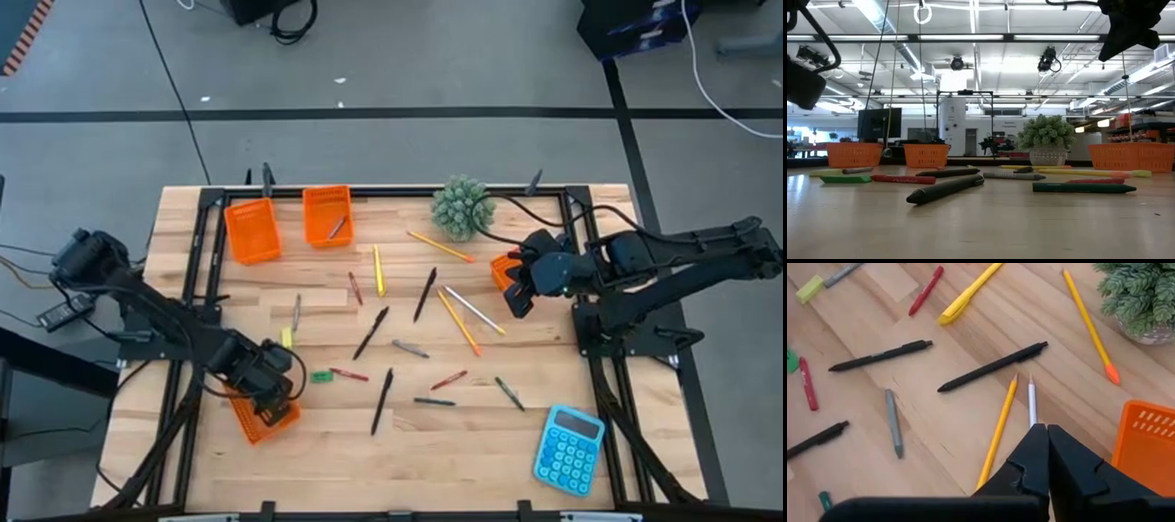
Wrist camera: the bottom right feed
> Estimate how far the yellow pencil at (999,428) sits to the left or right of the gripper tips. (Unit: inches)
left 1.4 in
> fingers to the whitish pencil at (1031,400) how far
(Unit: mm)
223 mm
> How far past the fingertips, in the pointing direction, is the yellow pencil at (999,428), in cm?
19.3 cm
